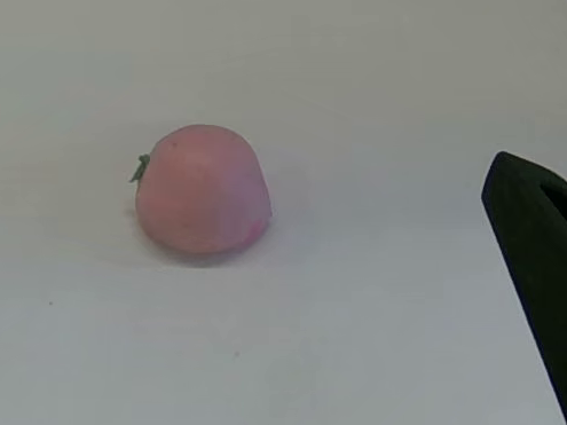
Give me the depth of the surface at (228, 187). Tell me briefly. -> 32.0cm from the camera.
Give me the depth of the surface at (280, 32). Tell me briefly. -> 47.6cm from the camera.
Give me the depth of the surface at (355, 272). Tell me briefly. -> 34.6cm from the camera.
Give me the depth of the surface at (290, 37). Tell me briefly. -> 47.3cm from the camera.
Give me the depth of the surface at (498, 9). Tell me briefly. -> 52.2cm from the camera.
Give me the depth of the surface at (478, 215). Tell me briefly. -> 38.1cm from the camera.
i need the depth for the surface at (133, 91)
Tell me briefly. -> Estimated at 41.7cm.
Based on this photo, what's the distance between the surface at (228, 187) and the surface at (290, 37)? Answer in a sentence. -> I get 18.5cm.
